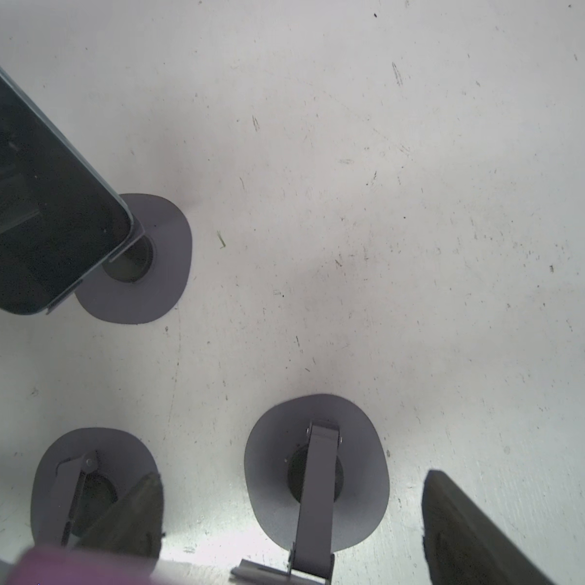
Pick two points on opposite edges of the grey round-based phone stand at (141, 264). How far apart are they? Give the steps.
True span ≈ 8.5 cm
Opposite edges: (114, 322), (171, 203)
Apparent span = √((171 − 114)² + (322 − 203)²) = 132 px
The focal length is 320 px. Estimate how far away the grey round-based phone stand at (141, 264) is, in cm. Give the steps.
Depth = focal length × true span / apparent span = 320 × 8.5 / 132 = 20.6 cm
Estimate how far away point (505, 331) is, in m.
0.192
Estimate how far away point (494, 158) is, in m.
0.207
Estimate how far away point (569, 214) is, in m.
0.197
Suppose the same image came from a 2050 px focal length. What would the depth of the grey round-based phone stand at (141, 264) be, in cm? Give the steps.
Depth = focal length × true span / apparent span = 2050 × 8.5 / 132 = 132.0 cm
